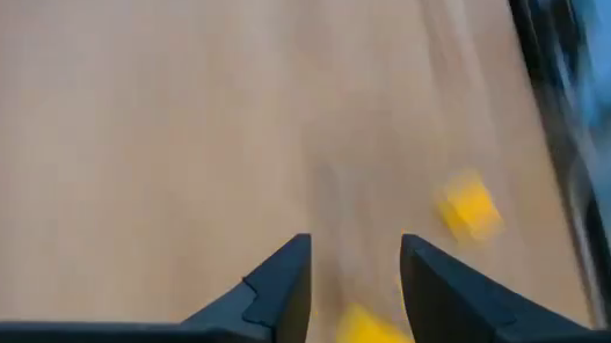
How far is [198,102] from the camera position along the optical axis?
323 mm

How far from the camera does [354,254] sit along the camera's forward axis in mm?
298

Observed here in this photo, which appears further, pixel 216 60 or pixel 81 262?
pixel 216 60

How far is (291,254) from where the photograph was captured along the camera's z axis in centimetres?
9.0

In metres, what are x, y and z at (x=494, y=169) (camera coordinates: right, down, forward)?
(0.168, -0.002, 0.325)

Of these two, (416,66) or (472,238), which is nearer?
(472,238)

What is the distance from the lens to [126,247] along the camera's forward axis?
28.8 centimetres

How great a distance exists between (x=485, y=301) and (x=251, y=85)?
293mm

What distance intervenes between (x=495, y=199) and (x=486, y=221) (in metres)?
0.022

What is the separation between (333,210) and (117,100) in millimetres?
200

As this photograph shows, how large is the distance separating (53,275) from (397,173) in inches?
10.94

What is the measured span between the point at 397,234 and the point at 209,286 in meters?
0.155

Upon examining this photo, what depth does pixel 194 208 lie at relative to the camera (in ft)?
0.983

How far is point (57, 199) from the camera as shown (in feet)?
0.965

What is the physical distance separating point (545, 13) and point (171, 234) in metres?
0.409

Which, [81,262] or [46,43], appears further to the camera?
[46,43]

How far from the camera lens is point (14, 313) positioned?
27.1 cm

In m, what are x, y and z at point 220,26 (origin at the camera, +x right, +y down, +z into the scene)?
(-0.075, -0.129, 0.342)

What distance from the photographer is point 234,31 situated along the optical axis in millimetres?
342

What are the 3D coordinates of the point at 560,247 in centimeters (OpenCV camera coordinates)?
(22.2, 6.6, 31.1)

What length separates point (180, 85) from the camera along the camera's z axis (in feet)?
1.068
